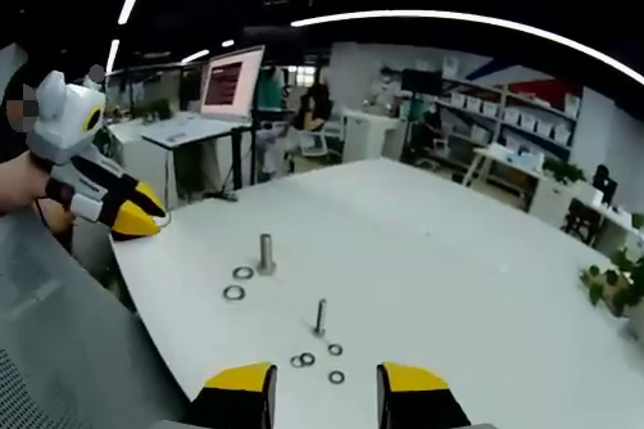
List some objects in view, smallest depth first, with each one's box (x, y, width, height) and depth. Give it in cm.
metal bolt: [313, 299, 14, 38]; 34.2 cm
metal washer: [223, 285, 22, 17]; 40.0 cm
metal bolt: [258, 234, 18, 42]; 43.9 cm
metal washer: [232, 266, 23, 14]; 44.5 cm
computer monitor: [200, 46, 64, 72]; 74.3 cm
white desk: [343, 109, 57, 54]; 343.0 cm
white storage bin: [503, 107, 18, 18]; 357.2 cm
white storage bin: [481, 100, 18, 17]; 386.0 cm
white storage bin: [443, 55, 16, 23]; 404.9 cm
white storage bin: [471, 125, 19, 19]; 417.5 cm
white storage bin: [450, 91, 16, 17]; 422.2 cm

